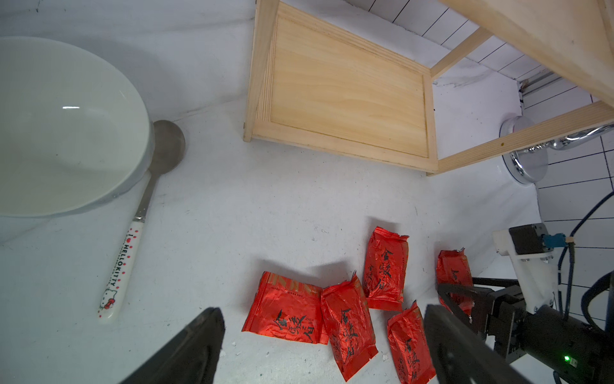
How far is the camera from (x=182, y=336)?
6.9 centimetres

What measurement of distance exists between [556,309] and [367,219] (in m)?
0.221

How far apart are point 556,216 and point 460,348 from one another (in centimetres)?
68.6

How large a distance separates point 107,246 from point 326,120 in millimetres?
259

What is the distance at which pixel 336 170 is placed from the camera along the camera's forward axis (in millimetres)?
302

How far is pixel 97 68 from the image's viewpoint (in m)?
0.165

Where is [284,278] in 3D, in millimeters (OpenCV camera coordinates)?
(-34, 88, 234)

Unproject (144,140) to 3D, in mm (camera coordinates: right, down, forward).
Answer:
(-136, -38, 170)

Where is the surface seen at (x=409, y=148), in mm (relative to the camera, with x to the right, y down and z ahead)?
(142, -64, 331)

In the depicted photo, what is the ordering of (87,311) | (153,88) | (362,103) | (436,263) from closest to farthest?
(87,311), (153,88), (362,103), (436,263)

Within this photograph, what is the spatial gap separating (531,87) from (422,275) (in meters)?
0.582

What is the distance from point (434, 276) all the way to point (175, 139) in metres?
0.392

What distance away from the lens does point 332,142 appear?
278mm

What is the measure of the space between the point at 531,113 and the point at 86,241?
86.6 centimetres

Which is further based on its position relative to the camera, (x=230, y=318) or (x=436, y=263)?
(x=436, y=263)

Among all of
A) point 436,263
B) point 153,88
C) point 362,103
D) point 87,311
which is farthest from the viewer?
point 436,263

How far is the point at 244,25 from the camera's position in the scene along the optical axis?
28.2 centimetres

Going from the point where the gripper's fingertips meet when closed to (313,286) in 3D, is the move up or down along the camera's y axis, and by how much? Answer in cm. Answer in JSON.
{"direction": "down", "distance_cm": 5.2}

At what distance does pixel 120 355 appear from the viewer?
0.187 metres

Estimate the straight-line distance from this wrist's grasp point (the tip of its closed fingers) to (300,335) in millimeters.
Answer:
161

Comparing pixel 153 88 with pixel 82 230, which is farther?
pixel 153 88

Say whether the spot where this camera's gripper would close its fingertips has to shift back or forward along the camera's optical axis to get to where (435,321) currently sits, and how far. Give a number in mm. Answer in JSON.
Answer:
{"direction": "back", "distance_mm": 19}

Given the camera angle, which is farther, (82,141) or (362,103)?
(362,103)

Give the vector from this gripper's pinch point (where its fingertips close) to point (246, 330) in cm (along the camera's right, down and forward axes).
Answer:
(-6.8, 7.4, 11.2)

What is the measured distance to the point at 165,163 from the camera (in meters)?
0.216

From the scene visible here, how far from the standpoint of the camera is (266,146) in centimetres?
26.7

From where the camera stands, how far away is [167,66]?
9.35 inches
